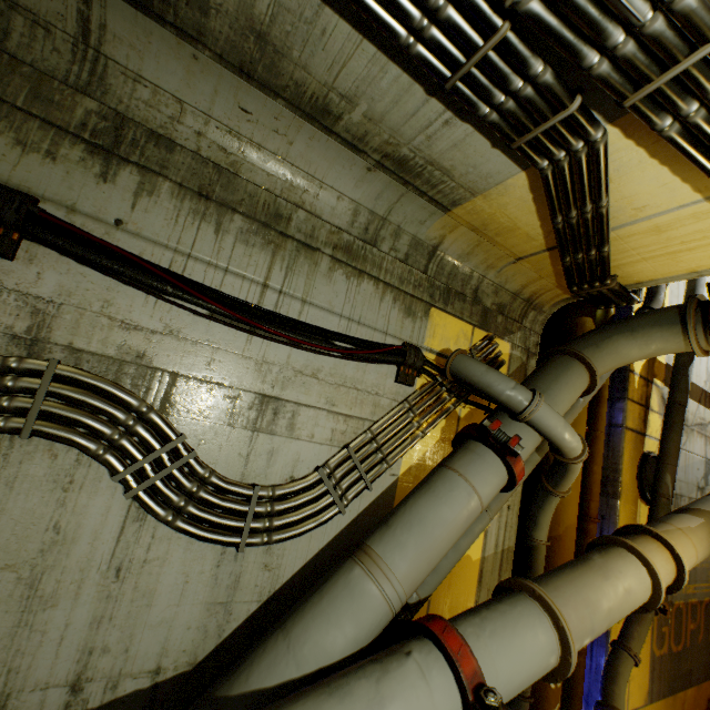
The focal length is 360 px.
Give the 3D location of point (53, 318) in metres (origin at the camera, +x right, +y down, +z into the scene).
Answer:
(-1.80, -0.22, 2.12)

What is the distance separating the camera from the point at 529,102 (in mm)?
1984

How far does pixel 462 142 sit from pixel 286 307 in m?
1.75

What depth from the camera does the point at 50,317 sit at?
6.95ft

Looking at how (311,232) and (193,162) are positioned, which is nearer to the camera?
(193,162)

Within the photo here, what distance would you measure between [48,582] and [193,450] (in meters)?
1.02

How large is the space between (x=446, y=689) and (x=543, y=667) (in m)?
0.85

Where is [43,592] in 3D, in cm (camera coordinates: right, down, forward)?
(-178, 136, 203)

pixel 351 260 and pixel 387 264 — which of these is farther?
pixel 387 264

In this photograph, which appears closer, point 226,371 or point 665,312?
point 226,371

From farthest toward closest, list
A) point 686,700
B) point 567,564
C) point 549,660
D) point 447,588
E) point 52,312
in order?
point 686,700, point 447,588, point 567,564, point 549,660, point 52,312

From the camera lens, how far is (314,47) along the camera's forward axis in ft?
6.77

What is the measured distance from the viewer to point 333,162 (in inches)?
114

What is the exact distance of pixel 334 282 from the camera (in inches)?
122

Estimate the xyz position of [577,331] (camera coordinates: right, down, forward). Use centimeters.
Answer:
(293, -31, 468)

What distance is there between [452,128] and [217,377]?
2.37 meters

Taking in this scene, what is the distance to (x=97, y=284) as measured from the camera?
2.24 meters

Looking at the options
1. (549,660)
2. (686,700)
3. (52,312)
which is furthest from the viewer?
(686,700)

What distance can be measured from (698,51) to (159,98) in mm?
3004

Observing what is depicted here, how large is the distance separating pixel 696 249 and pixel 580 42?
7.73 ft

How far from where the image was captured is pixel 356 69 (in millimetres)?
2139

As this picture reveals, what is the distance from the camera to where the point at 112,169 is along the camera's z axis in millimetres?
2320

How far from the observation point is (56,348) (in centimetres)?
212
